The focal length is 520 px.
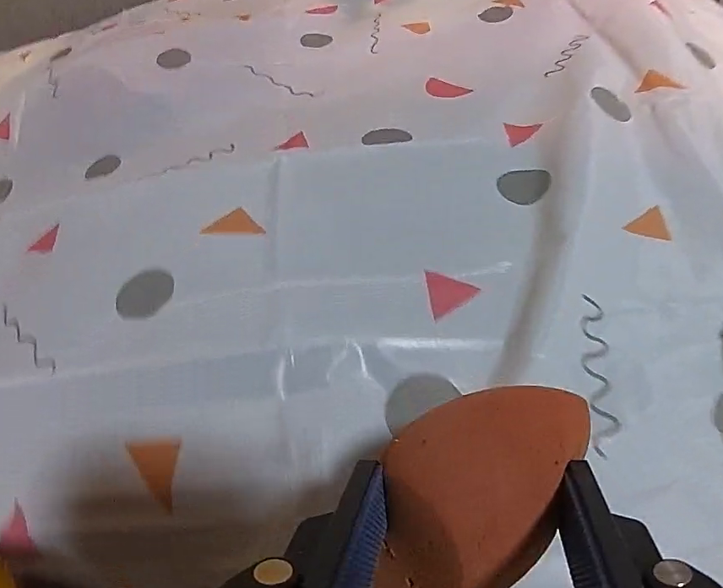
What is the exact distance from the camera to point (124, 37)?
1.432 feet

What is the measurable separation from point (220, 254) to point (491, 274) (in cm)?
12.6

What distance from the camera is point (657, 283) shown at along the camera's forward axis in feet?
0.70

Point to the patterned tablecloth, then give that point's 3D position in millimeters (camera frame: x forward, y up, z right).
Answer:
(280, 251), at (240, 20, -38)

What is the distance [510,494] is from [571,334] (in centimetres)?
11.7

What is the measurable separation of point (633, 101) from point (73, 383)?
35.7cm

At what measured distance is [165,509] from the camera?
15.9cm

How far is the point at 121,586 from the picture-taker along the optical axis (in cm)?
14.3

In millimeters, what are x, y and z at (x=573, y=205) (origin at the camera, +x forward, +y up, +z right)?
(238, 45, 102)

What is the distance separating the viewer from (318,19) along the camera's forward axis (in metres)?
0.48

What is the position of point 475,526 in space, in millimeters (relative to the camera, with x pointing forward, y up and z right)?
(94, -46, 22)

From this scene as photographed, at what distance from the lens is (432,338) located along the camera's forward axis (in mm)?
206

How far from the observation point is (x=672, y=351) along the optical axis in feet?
0.63

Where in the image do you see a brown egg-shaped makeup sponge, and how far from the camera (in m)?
(482, 489), 0.100 m

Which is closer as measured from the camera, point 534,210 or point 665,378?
point 665,378

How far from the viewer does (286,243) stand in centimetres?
24.3

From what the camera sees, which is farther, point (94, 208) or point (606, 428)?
point (94, 208)

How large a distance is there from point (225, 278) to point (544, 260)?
0.14m

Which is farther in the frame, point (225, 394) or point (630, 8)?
point (630, 8)
